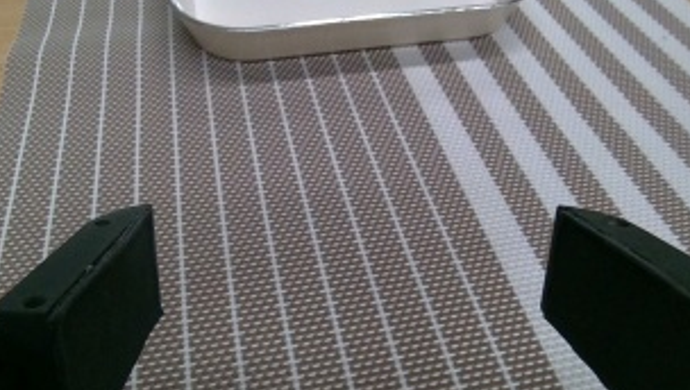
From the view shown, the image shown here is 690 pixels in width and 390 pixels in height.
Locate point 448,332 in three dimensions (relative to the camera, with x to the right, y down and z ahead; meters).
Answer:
(0.026, 0.035, 0.129)

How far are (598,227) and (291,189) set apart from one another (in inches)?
3.55

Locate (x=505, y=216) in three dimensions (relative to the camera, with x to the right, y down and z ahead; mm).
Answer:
(48, 7, 154)

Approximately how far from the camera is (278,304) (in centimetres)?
12.9

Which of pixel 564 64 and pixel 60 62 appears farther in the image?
pixel 564 64

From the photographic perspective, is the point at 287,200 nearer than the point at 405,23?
Yes

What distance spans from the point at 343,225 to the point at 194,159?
5.4 centimetres

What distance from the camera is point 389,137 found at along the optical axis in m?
0.172

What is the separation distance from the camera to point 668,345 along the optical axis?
0.071 metres

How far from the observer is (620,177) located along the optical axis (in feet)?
0.552

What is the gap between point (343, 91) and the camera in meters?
0.186

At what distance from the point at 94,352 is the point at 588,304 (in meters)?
0.081

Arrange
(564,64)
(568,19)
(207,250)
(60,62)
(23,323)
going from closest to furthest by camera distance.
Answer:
(23,323), (207,250), (60,62), (564,64), (568,19)

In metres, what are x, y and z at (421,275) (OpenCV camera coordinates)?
(0.021, 0.022, 0.139)

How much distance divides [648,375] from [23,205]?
0.159 m

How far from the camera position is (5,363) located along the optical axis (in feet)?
0.196

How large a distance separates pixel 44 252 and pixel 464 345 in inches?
4.62

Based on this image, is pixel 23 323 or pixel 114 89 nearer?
pixel 23 323

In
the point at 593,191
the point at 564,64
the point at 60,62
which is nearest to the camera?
the point at 593,191

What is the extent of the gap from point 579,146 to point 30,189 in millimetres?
182

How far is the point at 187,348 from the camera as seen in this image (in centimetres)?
12.0

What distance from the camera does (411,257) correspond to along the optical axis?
0.142 meters

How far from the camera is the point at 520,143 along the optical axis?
0.175 metres
